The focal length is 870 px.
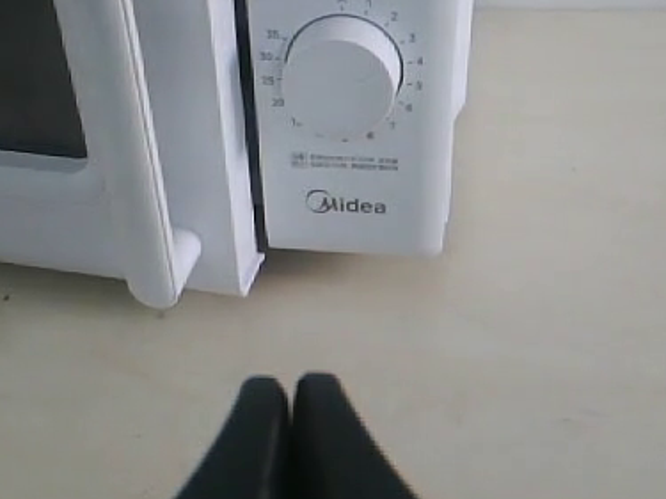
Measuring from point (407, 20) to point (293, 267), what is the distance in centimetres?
14.6

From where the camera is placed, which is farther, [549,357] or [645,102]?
[645,102]

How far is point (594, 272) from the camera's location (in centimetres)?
41.6

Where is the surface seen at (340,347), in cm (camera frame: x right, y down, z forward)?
(0.3, 4.2, 38.2)

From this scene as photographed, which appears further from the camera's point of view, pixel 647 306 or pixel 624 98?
pixel 624 98

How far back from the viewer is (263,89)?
1.156 feet

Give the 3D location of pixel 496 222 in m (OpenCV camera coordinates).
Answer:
(0.083, -0.014, 0.450)

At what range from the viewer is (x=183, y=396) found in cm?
36.3

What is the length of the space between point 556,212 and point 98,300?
23.4cm

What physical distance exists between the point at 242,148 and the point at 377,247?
0.257ft

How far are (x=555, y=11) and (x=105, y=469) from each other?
19.17 inches

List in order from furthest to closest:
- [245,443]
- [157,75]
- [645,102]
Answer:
[645,102] > [157,75] > [245,443]

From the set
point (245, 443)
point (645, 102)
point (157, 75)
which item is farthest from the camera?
point (645, 102)

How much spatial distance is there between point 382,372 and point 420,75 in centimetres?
12.3

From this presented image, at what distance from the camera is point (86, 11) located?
0.290 metres

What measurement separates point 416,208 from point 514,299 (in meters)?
0.065

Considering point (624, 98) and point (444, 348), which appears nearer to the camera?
point (444, 348)

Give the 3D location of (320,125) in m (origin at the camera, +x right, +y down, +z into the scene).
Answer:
(-0.005, -0.050, 0.350)

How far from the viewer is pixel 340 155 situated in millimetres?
367

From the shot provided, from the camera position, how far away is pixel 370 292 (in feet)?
1.349

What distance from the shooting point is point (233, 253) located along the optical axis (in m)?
0.377

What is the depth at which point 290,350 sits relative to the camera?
38.1cm

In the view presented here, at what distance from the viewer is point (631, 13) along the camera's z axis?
650 millimetres
